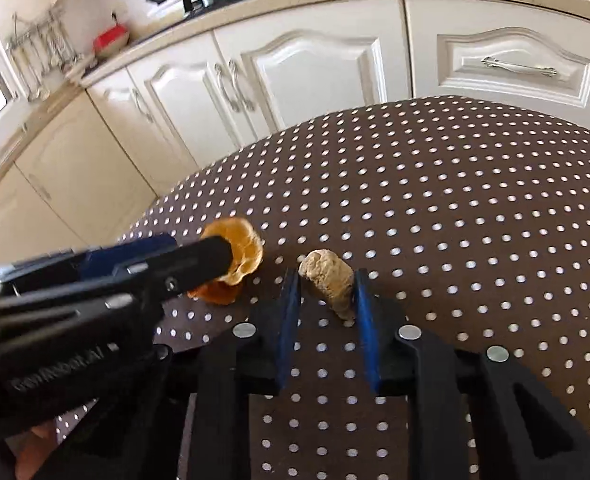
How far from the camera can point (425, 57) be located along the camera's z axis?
382mm

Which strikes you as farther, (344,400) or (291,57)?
(291,57)

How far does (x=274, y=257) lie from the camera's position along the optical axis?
0.154 m

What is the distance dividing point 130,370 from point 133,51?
895 mm

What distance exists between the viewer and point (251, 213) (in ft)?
0.584

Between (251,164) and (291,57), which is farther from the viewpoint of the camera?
(291,57)

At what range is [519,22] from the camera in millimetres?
244

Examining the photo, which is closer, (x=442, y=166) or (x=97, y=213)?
(x=442, y=166)

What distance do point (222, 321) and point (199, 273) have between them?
4.2 cm

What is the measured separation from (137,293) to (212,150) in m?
0.870

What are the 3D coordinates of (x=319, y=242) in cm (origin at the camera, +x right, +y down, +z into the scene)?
(1.2, 0.1, 15.1)

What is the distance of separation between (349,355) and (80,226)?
131.6cm

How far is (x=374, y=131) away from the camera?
0.189 m

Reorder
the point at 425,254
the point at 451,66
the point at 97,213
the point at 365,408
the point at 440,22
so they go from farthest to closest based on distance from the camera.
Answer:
the point at 97,213 → the point at 451,66 → the point at 440,22 → the point at 425,254 → the point at 365,408

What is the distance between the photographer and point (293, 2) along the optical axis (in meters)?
0.380

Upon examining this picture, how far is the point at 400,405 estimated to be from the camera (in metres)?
0.095

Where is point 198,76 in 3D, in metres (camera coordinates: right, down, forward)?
(-0.255, -0.400, 0.622)

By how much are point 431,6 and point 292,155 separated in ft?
1.221

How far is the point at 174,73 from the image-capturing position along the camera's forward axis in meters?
0.641

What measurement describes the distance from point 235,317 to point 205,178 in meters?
0.123

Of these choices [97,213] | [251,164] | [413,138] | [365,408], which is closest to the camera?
[365,408]

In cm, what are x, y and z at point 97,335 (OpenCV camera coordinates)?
(-4.2, 2.1, 4.8)

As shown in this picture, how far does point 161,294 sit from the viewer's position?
9.1 centimetres
